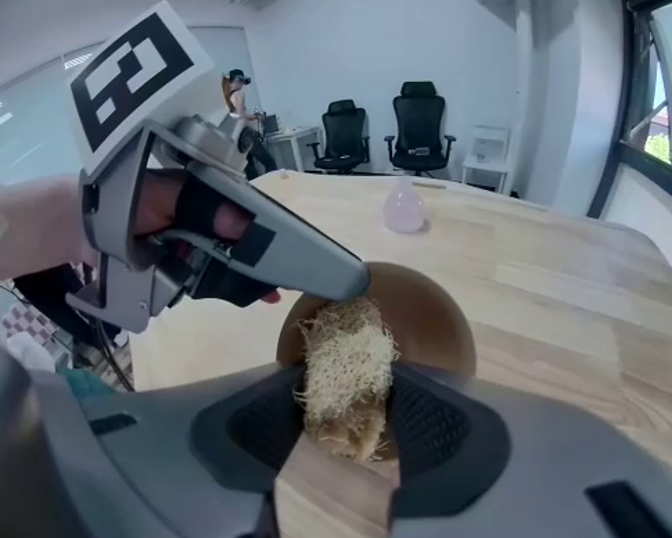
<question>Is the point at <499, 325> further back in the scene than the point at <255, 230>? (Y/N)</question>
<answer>Y</answer>
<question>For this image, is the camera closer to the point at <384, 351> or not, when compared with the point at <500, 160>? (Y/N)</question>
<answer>Y</answer>
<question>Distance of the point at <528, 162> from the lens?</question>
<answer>About 1315 millimetres</answer>
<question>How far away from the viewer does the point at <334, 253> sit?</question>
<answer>About 102 millimetres</answer>
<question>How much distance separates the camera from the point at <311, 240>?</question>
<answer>About 94 millimetres</answer>
